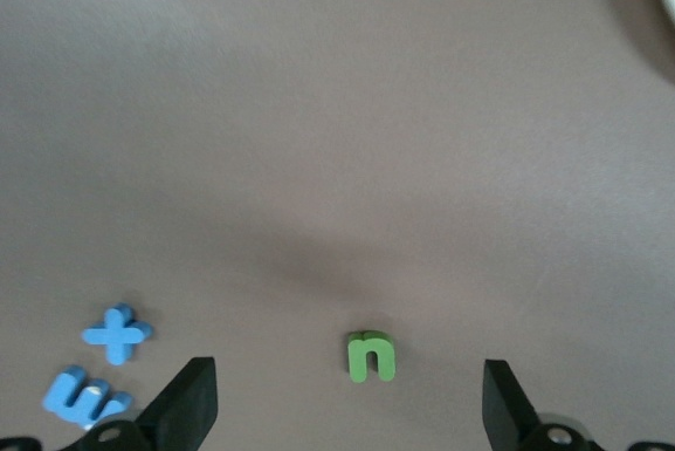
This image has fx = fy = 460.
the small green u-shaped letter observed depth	22.5 cm.
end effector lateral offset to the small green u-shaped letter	Right 0.3 cm.
